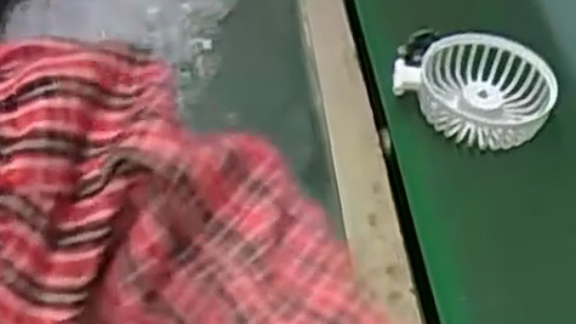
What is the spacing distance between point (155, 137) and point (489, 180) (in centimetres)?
40.0

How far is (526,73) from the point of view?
0.581m

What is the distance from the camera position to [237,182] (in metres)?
0.256

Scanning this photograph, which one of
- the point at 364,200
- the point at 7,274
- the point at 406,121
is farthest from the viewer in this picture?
the point at 406,121

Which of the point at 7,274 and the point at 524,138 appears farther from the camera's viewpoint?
the point at 524,138

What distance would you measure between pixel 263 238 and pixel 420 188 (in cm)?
37.5

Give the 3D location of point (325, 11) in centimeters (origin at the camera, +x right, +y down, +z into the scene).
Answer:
(2.8, -11.3, 65.1)

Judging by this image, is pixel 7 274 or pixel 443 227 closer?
pixel 7 274

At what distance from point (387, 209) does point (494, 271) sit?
152 mm

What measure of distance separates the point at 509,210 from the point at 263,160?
0.387 metres

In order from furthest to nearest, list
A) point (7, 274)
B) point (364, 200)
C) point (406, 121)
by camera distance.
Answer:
point (406, 121), point (364, 200), point (7, 274)

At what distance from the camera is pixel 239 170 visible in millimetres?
257

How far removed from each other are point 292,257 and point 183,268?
0.107 feet

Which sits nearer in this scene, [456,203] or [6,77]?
[6,77]

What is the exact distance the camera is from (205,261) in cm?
24.9

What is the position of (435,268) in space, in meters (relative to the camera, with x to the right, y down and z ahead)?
(0.111, 0.080, 0.641)

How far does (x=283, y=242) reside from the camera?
249mm

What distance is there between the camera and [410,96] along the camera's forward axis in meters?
0.565

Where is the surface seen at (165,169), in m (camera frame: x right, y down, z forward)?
(-0.034, 0.002, 0.235)

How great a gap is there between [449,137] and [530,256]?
0.388ft

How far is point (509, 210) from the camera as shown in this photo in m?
0.608

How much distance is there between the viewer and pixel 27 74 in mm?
252

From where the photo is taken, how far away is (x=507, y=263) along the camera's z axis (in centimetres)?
62.6
